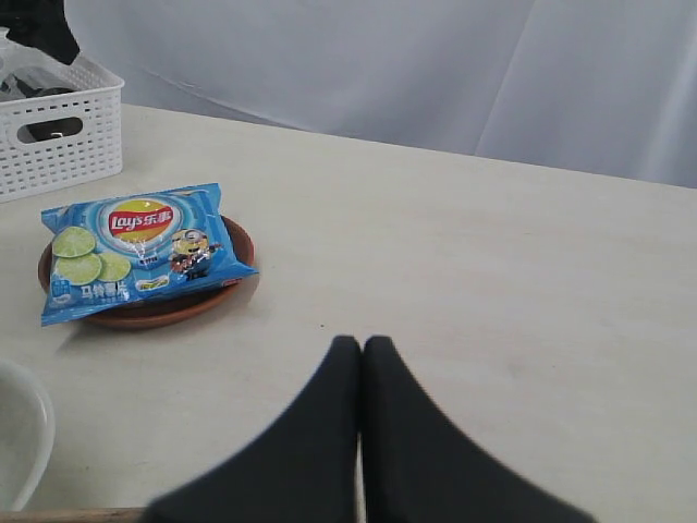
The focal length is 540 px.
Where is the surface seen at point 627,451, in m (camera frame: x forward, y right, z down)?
(0.334, 0.172, 0.129)

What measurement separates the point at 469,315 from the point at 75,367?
0.28 meters

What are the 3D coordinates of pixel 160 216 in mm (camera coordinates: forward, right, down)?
(392, -137, -19)

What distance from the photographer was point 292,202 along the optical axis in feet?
1.77

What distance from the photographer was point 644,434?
1.136 ft

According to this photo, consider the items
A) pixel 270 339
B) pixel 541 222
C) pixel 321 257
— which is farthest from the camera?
pixel 541 222

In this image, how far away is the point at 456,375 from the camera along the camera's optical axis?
0.37m

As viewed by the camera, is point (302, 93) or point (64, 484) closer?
point (64, 484)

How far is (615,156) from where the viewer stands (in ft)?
2.66

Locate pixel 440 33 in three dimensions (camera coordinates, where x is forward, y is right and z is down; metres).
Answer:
(0.807, 0.138, -0.313)

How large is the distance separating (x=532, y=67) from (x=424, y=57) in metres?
0.16

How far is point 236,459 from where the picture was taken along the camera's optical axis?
0.07 metres

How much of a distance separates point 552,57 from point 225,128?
466mm

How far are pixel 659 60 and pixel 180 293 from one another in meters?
0.70

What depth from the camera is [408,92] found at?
2.859ft

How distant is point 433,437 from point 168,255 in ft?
1.06

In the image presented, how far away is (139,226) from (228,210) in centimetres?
13.5

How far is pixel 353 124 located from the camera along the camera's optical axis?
36.77 inches

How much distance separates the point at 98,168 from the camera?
510mm

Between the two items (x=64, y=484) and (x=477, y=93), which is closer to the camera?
(x=64, y=484)

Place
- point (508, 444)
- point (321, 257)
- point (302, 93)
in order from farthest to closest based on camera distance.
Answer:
point (302, 93) > point (321, 257) > point (508, 444)

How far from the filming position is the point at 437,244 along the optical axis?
506 millimetres

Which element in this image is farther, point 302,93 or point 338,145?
point 302,93
